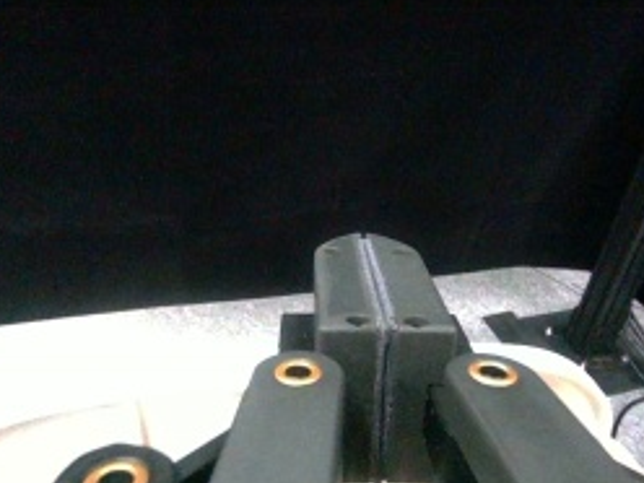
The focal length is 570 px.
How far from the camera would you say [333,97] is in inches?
43.93

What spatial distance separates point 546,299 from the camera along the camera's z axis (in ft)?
5.408

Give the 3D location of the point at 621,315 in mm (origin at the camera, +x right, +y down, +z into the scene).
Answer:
(762, 189, 1447)

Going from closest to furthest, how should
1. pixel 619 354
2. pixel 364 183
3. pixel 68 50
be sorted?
1. pixel 68 50
2. pixel 364 183
3. pixel 619 354

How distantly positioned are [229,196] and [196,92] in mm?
234

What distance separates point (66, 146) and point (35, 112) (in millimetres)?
79

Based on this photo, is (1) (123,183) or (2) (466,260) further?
(2) (466,260)

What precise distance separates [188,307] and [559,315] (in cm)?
103.4

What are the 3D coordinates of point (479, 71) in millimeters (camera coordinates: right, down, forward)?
(319, -345, 1167)

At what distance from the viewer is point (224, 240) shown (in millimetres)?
1243

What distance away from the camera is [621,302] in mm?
1423

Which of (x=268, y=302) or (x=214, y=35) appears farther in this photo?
(x=268, y=302)

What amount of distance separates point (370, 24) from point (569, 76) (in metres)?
0.479

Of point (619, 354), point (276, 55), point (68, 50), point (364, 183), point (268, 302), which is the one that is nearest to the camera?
point (68, 50)

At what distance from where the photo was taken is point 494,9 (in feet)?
3.616

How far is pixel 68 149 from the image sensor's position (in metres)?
1.034

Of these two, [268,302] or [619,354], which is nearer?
[268,302]

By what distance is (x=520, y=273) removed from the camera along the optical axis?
1.597 m

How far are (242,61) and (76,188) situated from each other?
0.404 m

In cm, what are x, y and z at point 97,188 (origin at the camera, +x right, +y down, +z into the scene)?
(-43.9, -10.4, 109.3)

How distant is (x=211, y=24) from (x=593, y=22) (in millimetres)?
770

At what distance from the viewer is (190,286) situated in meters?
1.295

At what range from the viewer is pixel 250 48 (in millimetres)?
1018
